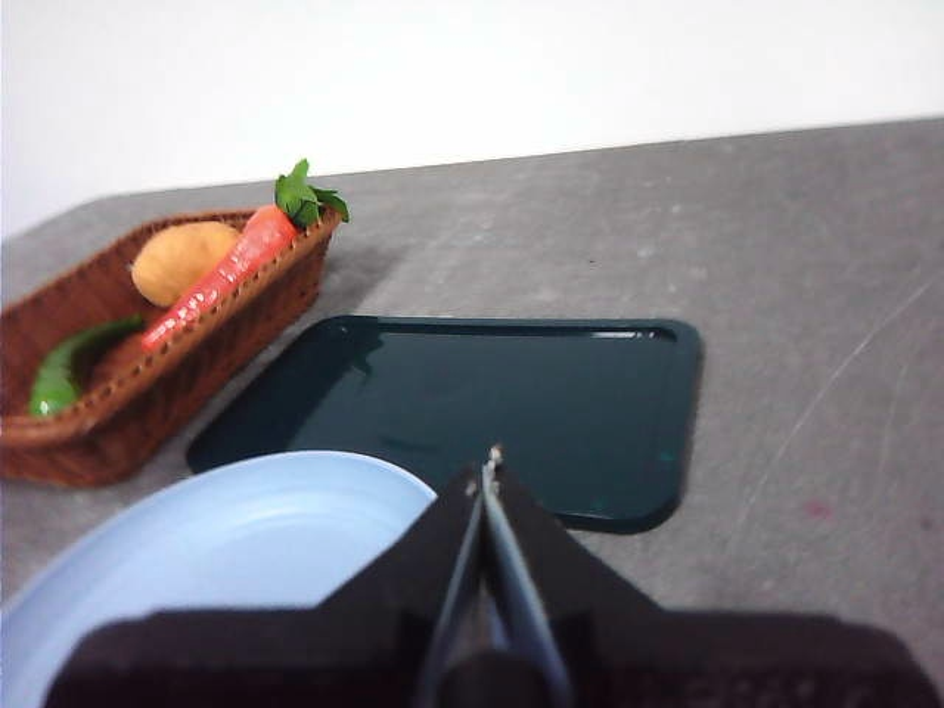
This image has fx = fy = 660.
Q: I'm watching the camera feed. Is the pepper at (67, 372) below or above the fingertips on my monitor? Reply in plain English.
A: In the photo, the pepper at (67, 372) is above the fingertips.
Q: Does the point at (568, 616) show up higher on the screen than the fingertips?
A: No.
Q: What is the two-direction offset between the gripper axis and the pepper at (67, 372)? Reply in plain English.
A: Go 26.4 cm left and 9.3 cm down.
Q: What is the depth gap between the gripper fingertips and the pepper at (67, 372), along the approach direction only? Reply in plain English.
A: 28.6 cm more.
